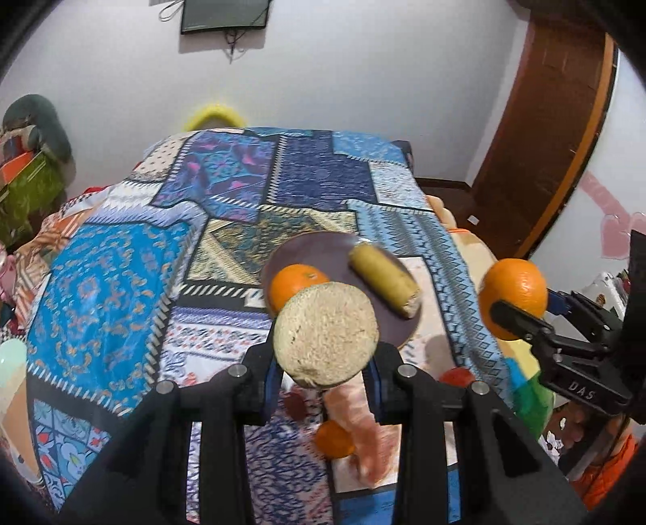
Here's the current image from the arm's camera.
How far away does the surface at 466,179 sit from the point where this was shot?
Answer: 196.2 centimeters.
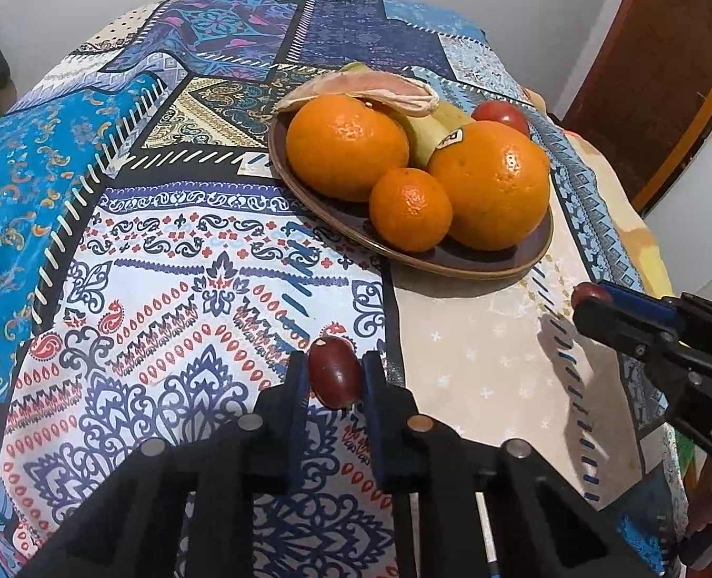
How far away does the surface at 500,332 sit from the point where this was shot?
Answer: 15.0 centimeters.
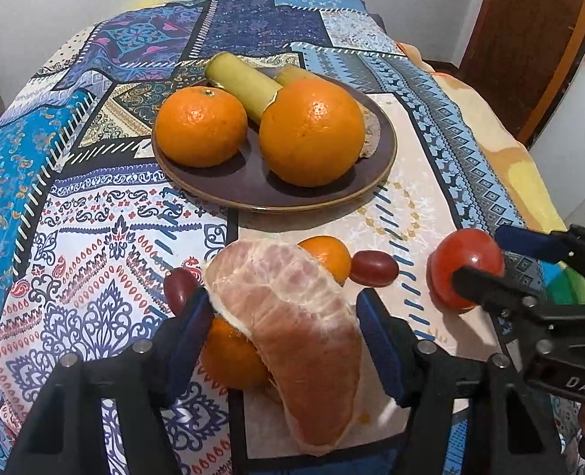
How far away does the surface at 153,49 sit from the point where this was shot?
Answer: 28.5 centimeters.
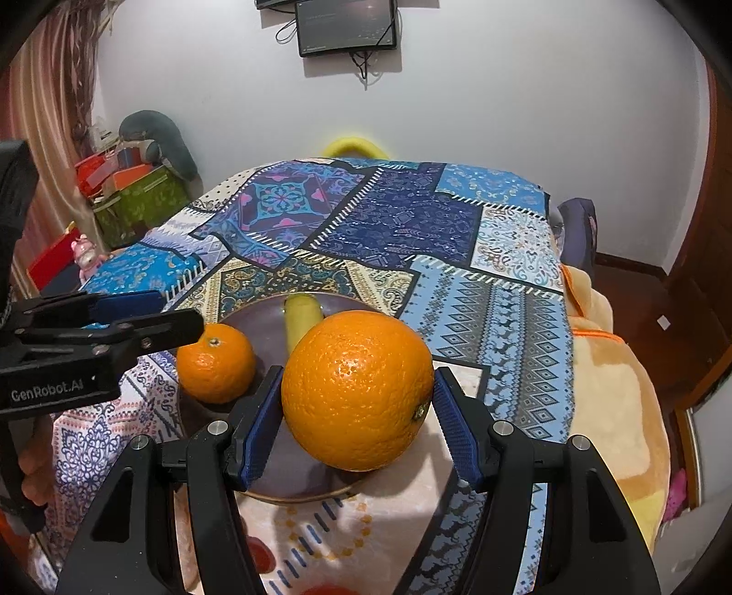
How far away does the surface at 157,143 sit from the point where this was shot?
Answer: 101.2 centimeters.
